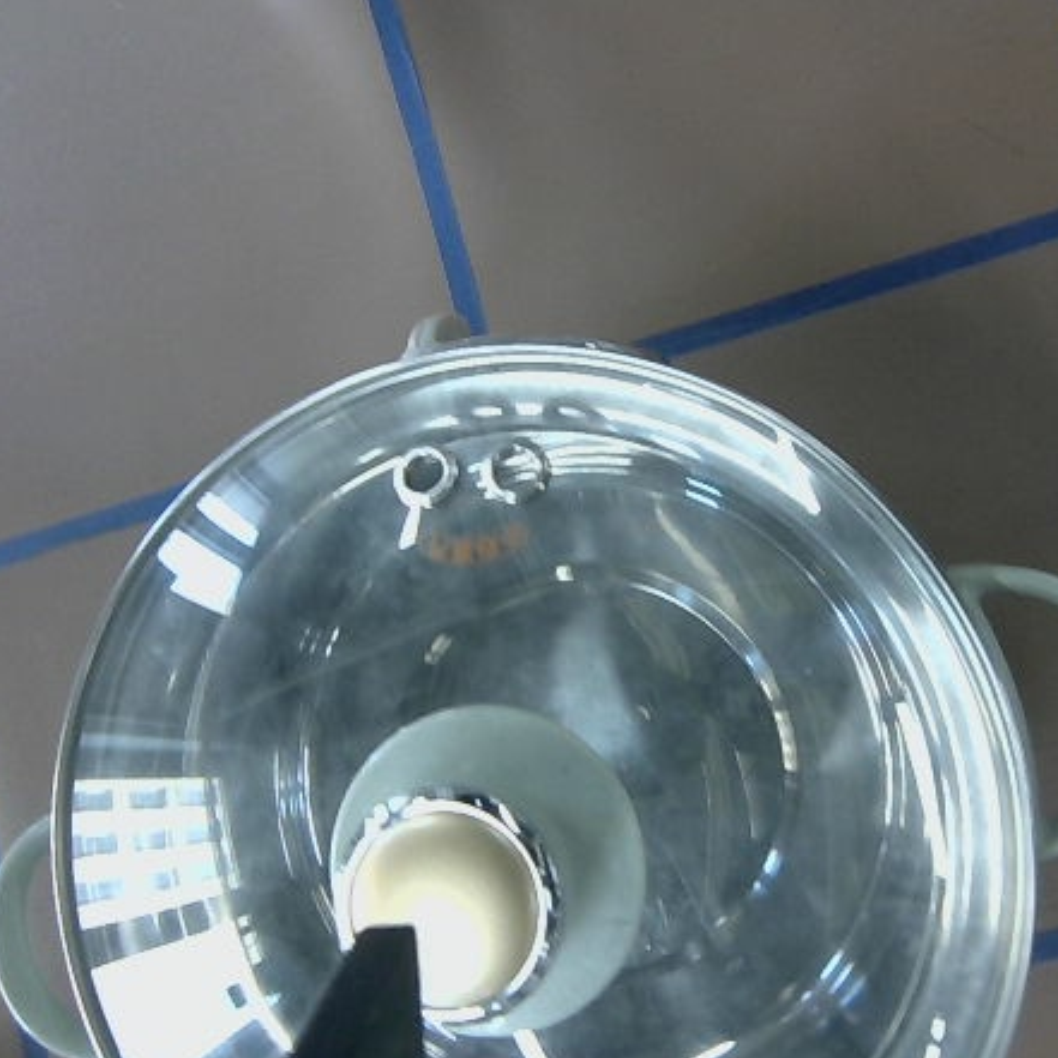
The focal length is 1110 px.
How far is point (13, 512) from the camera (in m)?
0.440
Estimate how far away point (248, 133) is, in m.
0.430
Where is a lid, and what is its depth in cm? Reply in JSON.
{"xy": [435, 644], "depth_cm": 33.7}
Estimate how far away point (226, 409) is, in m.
0.429
